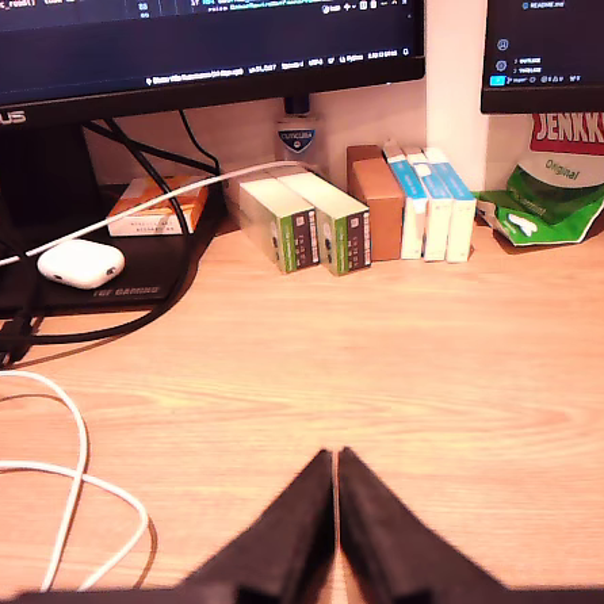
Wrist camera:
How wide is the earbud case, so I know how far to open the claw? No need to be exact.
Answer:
64 mm
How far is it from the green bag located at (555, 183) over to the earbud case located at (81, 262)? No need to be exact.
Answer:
399 mm
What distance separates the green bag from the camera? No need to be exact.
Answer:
537 mm
